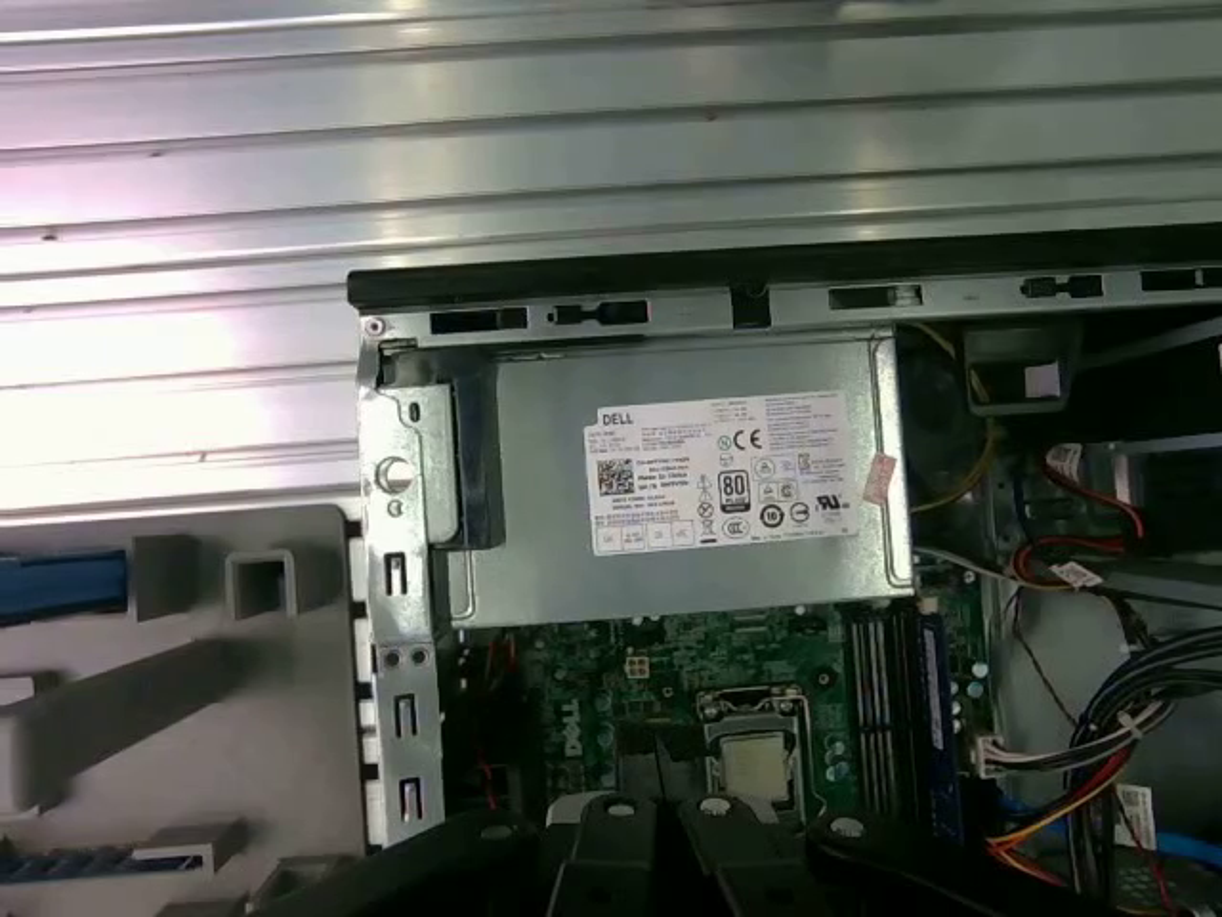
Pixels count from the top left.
the white-stickered power supply width:
0.108 m
farther item, the carrier rail vs the white-stickered power supply:
the carrier rail
